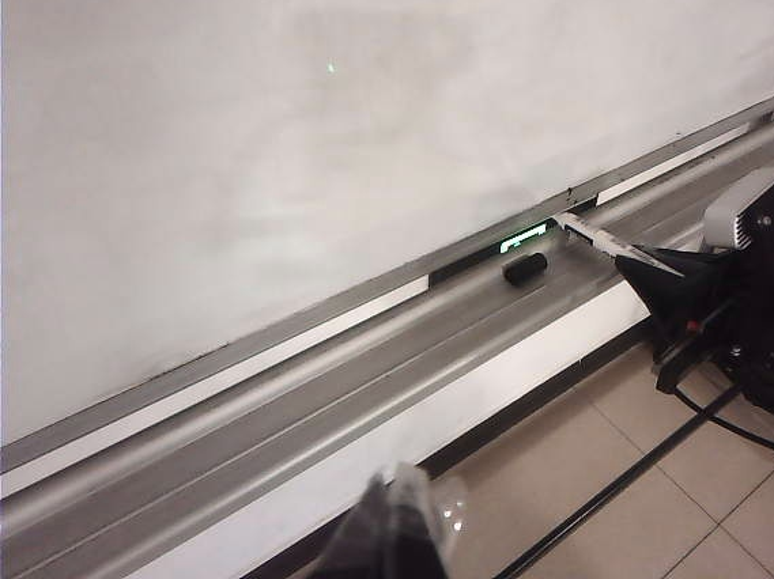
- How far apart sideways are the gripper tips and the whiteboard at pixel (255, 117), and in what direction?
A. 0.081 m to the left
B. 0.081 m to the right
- A.
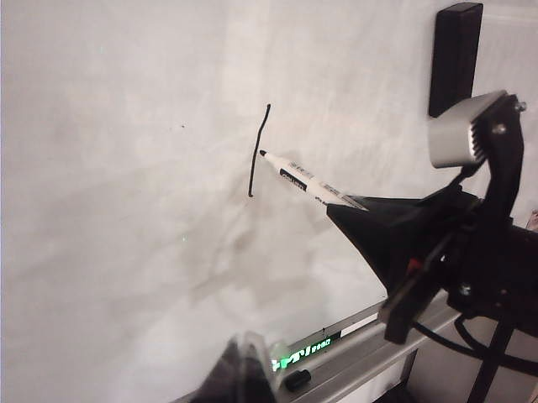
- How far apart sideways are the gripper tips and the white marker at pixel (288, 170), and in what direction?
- 0.018 m to the right
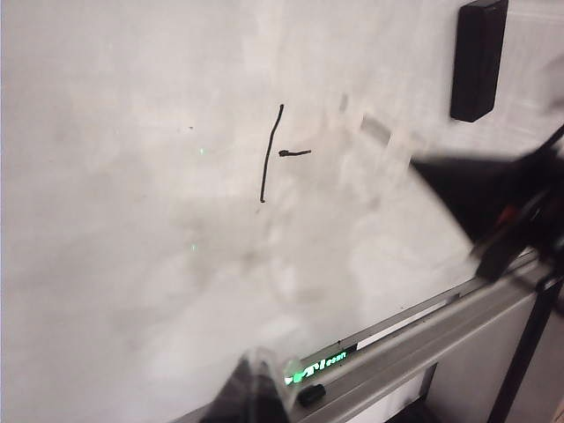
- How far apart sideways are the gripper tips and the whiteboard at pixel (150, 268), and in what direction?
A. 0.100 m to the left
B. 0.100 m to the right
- A.
